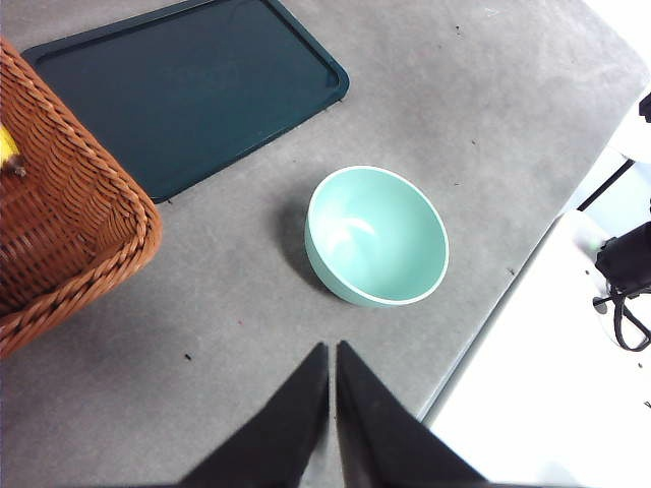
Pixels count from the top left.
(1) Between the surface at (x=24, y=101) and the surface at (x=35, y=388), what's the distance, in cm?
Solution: about 18.1 cm
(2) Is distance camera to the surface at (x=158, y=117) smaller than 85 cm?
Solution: yep
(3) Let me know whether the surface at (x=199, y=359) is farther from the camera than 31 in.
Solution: nope
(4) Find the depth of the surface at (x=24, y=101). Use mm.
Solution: about 296 mm
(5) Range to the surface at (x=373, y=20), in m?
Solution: about 0.566 m
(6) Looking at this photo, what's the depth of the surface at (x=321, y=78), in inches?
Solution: about 19.0 in
